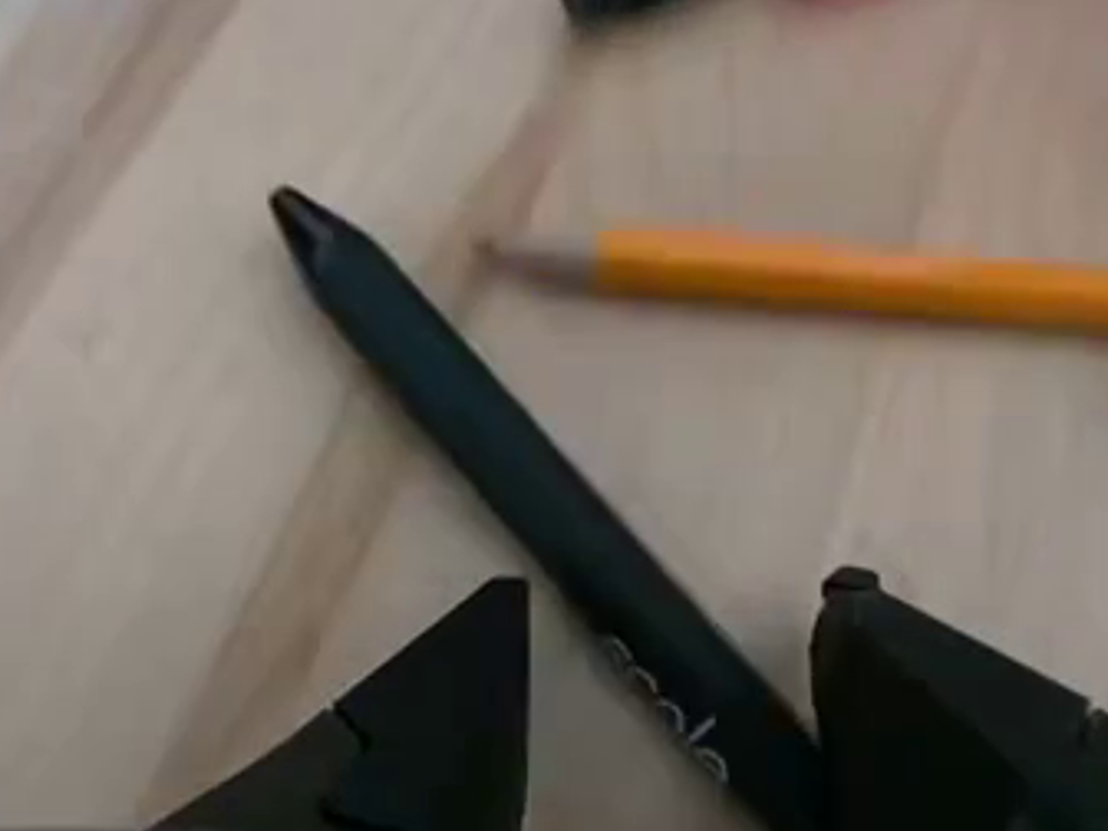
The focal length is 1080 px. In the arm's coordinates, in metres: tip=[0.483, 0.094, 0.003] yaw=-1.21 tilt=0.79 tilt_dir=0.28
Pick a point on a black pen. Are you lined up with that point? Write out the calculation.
Black pen: pixel (492, 479)
Where the gripper would land if lowered straight down: (662, 619)
Offset right in the picture ~ -0.018 m
Offset up in the picture ~ 0.015 m
Picture right, in the arm's axes = (cos(yaw), sin(yaw)) = (cos(-1.21), sin(-1.21)) = (0.353, -0.936)
Picture up, in the arm's axes = (-sin(yaw), cos(yaw)) = (0.936, 0.353)
Move = offset right * picture right + offset up * picture up = -0.018 * (0.353, -0.936) + 0.015 * (0.936, 0.353) = (0.008, 0.022) m
Goal = tip + move = (0.483, 0.094) + (0.008, 0.022) = (0.491, 0.116) m
Length of the move = sqrt(0.008**2 + 0.022**2) = 0.023 m
Lined up (within 0.02 m)? 0.023 >= 0.02, so no
